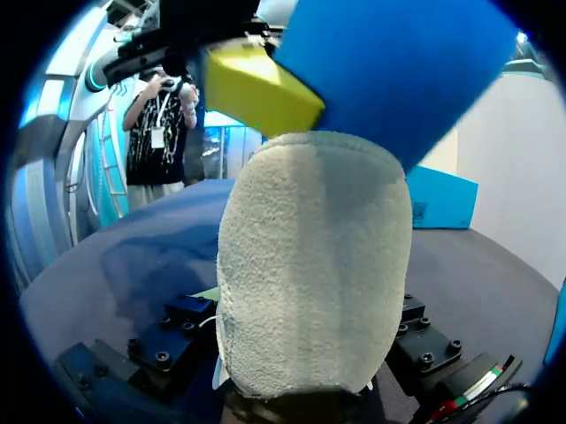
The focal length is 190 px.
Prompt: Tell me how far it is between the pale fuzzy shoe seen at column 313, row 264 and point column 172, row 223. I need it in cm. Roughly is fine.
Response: 34cm

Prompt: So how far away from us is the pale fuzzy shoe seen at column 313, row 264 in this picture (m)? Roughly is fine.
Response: 0.05m

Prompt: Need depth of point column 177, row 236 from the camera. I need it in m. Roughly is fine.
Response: 0.25m

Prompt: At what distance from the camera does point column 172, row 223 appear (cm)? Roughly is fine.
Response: 30cm

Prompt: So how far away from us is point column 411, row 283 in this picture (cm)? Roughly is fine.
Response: 18cm

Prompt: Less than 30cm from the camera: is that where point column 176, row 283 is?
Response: yes

